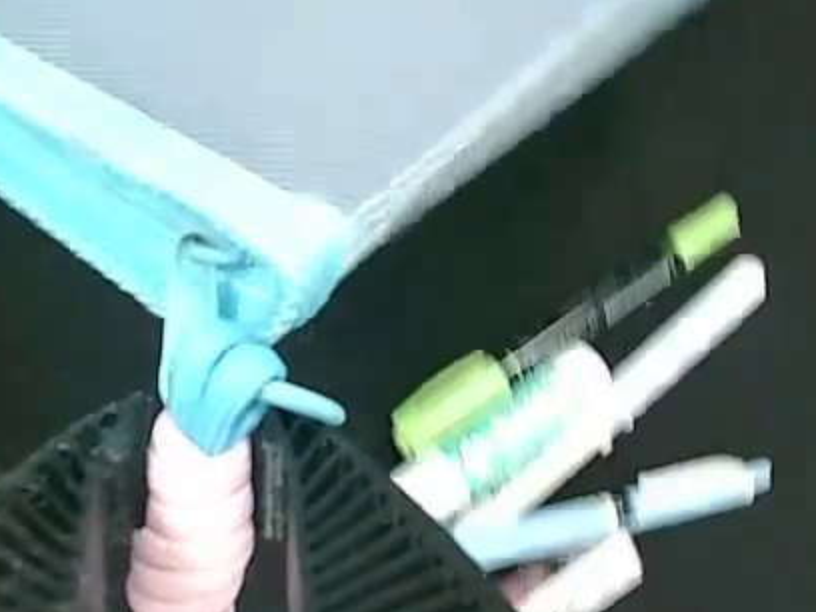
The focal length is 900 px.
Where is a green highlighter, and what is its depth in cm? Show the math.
Location: (473, 387)
Opposite edges: (395, 441), (734, 203)
Span in the image = √((734 − 395)² + (441 − 203)²) = 414 px
Real span ≈ 14.3 cm
Depth = focal length × real span ÷ span in the image = 900 × 14.3 ÷ 414 = 31.1 cm
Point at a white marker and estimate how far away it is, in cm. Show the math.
Location: (731, 297)
Opposite edges: (495, 522), (761, 265)
Span in the image = √((761 − 495)² + (522 − 265)²) = 370 px
Real span ≈ 12.9 cm
Depth = focal length × real span ÷ span in the image = 900 × 12.9 ÷ 370 = 31.4 cm
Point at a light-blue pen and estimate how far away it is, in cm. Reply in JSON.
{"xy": [683, 493], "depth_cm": 31.3}
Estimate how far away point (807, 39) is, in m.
0.309
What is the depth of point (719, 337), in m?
0.312
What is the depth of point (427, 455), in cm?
29.1
